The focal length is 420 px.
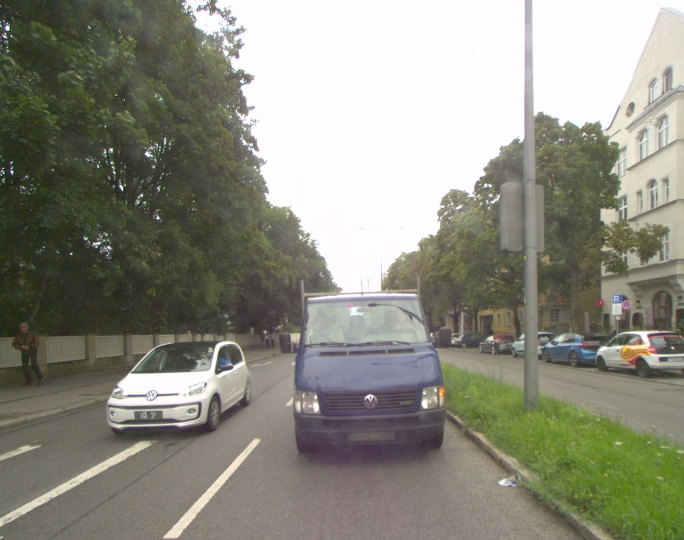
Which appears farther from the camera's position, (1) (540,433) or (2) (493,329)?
(2) (493,329)

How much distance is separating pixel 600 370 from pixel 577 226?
1030cm

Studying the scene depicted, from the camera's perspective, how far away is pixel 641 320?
27.7 metres

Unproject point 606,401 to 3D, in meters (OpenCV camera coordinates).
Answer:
(6.38, 3.15, 9.66)

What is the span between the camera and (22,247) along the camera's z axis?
1151 centimetres

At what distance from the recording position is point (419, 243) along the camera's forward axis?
166 feet

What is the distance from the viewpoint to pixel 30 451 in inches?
250

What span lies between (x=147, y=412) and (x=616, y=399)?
10419 mm

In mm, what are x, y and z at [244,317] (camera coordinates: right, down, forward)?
(-9223, 4708, 40123)

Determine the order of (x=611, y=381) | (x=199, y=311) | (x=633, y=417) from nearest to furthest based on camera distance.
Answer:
1. (x=633, y=417)
2. (x=611, y=381)
3. (x=199, y=311)

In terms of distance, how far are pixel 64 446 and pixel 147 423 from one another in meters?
1.81

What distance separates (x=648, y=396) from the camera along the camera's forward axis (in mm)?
10425

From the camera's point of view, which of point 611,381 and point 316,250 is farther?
point 316,250

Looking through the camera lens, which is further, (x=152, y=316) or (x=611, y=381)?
(x=152, y=316)

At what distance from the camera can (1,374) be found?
12445mm

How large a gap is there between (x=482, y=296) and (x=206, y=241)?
21.7 meters

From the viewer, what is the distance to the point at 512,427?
555 centimetres

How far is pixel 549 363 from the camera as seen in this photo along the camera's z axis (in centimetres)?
2047

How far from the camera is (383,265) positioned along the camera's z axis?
3668cm

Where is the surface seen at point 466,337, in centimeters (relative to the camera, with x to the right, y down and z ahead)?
(1209, 659, 4003)

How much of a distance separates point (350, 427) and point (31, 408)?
9210 mm

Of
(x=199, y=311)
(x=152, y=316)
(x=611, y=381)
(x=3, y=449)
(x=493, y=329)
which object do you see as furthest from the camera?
(x=493, y=329)

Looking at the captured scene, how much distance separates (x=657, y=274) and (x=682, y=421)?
23.4 m
